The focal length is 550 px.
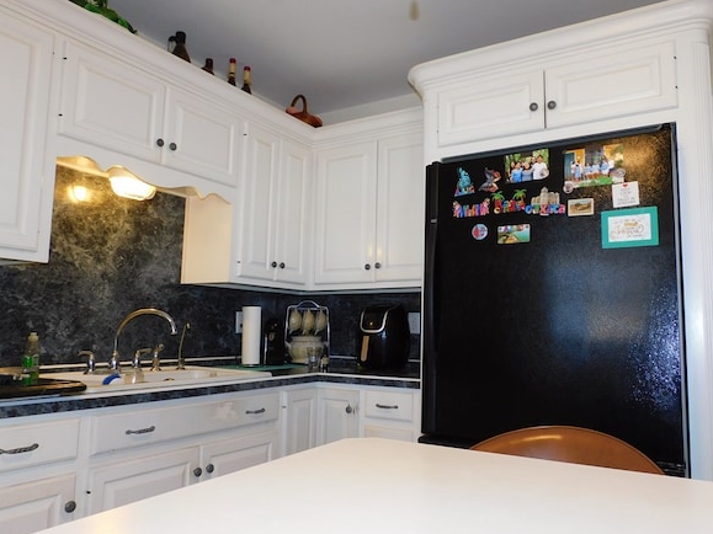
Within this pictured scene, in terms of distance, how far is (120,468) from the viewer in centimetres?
187

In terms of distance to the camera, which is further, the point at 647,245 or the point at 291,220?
the point at 291,220

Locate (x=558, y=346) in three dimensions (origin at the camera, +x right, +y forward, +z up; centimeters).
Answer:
(72, 194, -28)

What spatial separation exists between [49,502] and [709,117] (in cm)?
251

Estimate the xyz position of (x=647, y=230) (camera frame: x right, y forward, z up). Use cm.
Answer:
(98, 184, 12)

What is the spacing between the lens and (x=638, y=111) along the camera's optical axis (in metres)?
2.03

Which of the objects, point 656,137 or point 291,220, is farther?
point 291,220

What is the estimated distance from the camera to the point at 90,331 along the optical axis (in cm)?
242

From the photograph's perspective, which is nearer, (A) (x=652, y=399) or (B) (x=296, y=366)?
(A) (x=652, y=399)

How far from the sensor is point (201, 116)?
8.45ft

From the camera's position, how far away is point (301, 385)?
2.66 metres

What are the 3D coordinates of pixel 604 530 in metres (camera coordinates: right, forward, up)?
(0.28, 0.60, -0.29)

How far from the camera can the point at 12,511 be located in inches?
62.4

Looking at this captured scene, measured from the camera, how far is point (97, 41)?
215cm

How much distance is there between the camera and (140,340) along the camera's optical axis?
2.63 meters

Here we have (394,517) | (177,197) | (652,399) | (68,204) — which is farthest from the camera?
(177,197)

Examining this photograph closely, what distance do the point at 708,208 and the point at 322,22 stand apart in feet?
6.11

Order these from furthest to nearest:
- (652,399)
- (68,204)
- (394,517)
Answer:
1. (68,204)
2. (652,399)
3. (394,517)

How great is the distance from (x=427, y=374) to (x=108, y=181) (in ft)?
5.44

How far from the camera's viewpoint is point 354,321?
3.38 m

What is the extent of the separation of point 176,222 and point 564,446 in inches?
91.1

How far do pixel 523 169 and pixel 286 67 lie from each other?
64.0 inches

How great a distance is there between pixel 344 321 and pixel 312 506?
8.99ft
